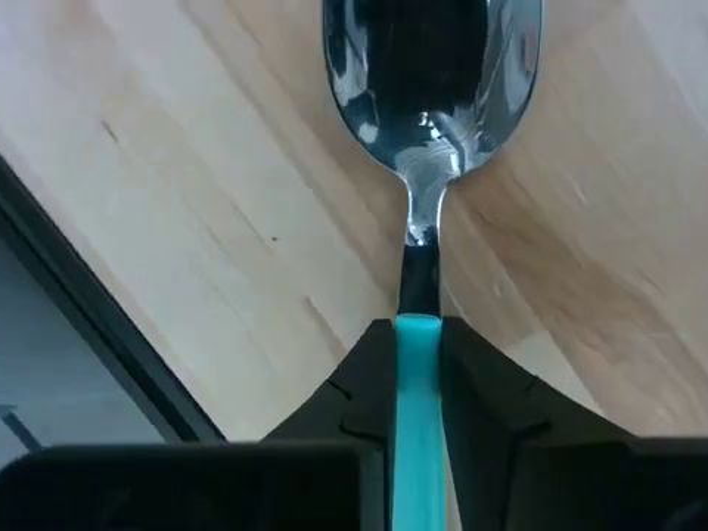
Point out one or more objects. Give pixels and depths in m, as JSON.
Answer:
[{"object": "spoon", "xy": [431, 74], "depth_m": 0.088}]

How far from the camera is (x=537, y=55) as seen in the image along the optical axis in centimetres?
8.3

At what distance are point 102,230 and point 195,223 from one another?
0.099 feet

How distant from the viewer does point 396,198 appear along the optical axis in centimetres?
10.0

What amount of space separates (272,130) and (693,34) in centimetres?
8.0

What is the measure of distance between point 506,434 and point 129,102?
10.9 centimetres

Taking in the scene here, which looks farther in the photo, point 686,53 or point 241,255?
point 241,255

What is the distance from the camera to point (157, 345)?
0.139 m

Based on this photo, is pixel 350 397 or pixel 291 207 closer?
pixel 350 397

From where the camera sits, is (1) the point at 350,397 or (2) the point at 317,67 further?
(2) the point at 317,67

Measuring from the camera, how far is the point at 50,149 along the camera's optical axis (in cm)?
12.8

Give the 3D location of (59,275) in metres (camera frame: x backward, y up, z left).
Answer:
(-0.144, -0.003, 0.086)

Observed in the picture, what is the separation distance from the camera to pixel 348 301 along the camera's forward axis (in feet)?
0.374

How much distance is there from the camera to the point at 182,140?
114 mm

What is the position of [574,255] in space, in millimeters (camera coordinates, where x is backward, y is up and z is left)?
(-93, 2, -44)

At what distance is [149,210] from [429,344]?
0.079 metres

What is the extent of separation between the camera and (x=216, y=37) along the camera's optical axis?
0.337 feet

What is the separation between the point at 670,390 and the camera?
95 millimetres
